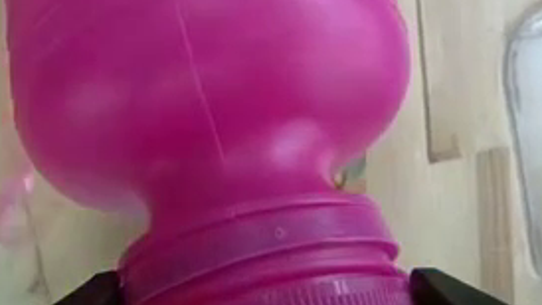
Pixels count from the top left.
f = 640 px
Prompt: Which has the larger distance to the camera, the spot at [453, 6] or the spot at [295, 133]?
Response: the spot at [453, 6]

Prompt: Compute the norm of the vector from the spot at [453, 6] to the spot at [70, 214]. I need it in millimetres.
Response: 190 mm

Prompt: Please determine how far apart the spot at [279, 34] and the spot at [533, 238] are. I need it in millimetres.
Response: 275 mm

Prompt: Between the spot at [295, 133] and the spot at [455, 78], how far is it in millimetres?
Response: 218 mm

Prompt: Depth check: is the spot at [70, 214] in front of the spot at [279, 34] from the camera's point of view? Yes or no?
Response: no

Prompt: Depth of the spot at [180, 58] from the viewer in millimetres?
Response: 101 mm

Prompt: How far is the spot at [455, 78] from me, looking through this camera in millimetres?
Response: 308 mm

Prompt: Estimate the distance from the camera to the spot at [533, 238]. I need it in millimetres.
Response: 336 mm

